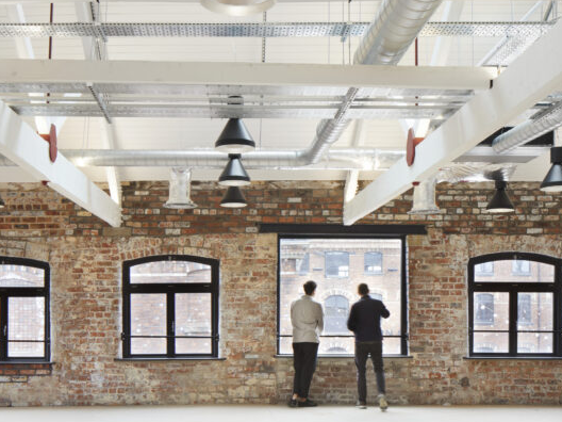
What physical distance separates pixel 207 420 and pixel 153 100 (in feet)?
14.3

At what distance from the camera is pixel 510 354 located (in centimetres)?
1117

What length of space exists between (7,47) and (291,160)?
3.58 metres

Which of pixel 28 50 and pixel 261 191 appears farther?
pixel 261 191

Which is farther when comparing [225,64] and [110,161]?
[110,161]

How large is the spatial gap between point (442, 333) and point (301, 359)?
2.02 m

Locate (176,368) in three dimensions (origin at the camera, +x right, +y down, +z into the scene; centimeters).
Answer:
(-141, 210, 1067)

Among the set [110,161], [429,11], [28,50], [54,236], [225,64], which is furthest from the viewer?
[54,236]

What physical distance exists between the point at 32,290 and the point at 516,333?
6680 millimetres

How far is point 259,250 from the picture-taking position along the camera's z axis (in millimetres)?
10874

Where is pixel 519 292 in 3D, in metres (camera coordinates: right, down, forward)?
(3.30, 1.12, 11.27)

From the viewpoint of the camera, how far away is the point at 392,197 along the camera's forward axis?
8.36m

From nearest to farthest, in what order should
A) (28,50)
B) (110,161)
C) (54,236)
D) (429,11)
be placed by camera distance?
(429,11)
(28,50)
(110,161)
(54,236)

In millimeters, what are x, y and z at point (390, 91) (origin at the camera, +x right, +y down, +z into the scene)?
(782, -864, 5743)

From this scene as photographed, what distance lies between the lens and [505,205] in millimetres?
9807

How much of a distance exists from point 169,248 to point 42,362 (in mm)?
2261

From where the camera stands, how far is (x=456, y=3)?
7224 millimetres

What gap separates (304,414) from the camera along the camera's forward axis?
9.88m

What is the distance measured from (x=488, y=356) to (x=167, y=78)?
729 centimetres

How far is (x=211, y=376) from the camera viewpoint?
1071 cm

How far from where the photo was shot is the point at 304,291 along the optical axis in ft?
34.3

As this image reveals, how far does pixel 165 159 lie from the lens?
911cm
